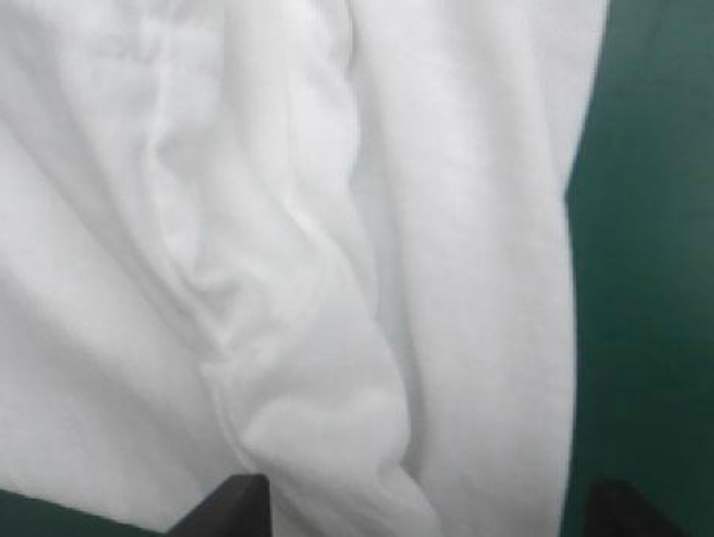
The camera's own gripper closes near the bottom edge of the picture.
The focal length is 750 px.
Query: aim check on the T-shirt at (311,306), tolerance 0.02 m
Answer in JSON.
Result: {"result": false}
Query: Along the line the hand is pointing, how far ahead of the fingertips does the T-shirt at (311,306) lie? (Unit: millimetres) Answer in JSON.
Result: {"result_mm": 19}
